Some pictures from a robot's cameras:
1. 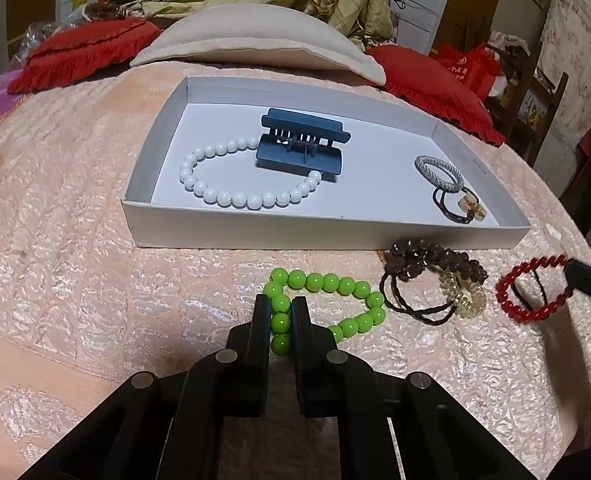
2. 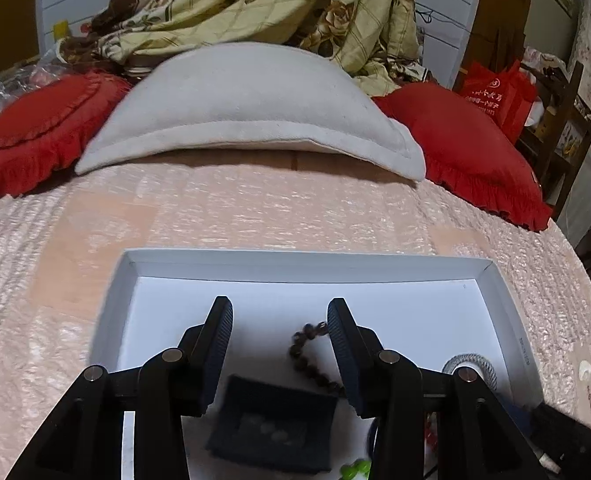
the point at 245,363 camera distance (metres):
0.17
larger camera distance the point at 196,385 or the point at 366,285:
point at 366,285
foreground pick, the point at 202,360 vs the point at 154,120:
point at 202,360
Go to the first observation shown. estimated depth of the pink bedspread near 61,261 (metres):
0.11
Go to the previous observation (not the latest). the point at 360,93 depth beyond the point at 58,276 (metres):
0.29
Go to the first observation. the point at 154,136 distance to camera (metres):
0.16
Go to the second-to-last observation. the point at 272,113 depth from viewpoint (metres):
0.20
